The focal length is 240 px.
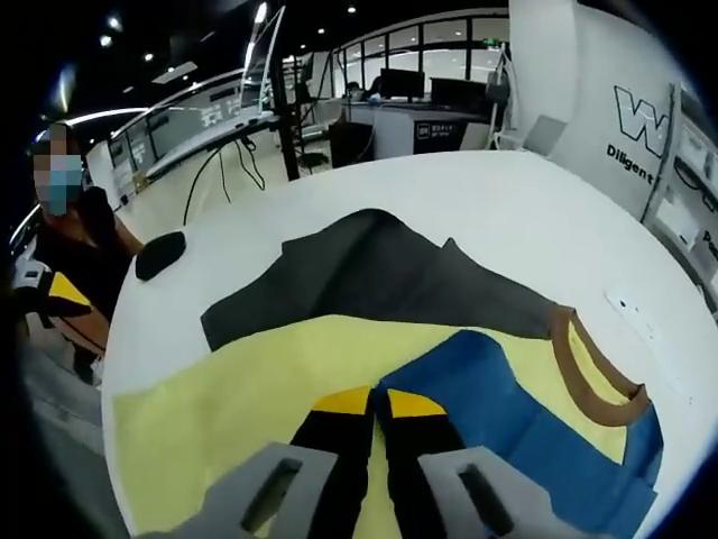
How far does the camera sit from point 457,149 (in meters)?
1.84

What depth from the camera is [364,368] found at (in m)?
0.15

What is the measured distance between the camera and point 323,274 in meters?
0.20

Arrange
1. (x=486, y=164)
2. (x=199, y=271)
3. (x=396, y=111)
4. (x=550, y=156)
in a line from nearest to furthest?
(x=199, y=271) → (x=486, y=164) → (x=550, y=156) → (x=396, y=111)

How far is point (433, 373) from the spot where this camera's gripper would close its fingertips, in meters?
0.03

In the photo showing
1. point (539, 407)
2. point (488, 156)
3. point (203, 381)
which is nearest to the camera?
point (539, 407)

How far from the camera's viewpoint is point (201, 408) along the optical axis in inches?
4.73

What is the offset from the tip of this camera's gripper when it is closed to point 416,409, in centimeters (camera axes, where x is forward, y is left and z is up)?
(-4.2, -0.7, 0.3)

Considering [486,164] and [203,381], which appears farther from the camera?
[486,164]

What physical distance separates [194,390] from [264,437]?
71 millimetres

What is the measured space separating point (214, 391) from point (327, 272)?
0.451 ft

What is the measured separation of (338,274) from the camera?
0.669 ft

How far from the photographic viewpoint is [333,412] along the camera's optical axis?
8.4 cm

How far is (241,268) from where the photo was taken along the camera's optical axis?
8.82 inches

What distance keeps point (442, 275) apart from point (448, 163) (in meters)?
0.35

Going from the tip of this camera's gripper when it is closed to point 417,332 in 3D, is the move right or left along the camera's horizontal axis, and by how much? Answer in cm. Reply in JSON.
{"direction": "right", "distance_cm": 2.2}

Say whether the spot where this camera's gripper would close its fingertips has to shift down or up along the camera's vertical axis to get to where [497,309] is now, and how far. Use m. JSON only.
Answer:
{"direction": "up", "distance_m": 0.033}

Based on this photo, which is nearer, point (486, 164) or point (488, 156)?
point (486, 164)

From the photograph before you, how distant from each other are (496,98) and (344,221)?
2333 millimetres

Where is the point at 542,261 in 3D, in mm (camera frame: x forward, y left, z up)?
(221, -196, 23)

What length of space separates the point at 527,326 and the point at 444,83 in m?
3.56

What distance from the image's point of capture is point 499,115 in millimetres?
1585

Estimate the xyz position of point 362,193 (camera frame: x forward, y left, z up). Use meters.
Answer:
(0.330, 0.013, 0.128)

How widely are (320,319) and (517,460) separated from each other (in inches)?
6.70

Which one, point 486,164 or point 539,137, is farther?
point 539,137

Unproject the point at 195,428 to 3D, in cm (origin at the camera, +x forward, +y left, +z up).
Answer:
(10.8, 12.5, -10.4)

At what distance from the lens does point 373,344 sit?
15.9cm
